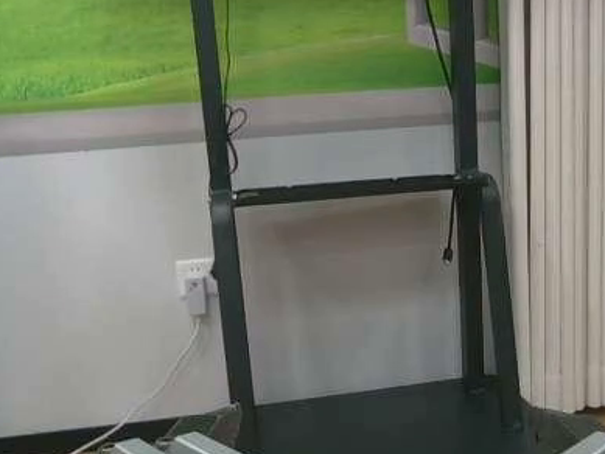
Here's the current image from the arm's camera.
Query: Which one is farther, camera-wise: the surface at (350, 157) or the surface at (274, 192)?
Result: the surface at (350, 157)
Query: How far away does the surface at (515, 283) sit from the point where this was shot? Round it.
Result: 1.3 m
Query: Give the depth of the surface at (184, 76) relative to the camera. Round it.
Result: 1.3 m
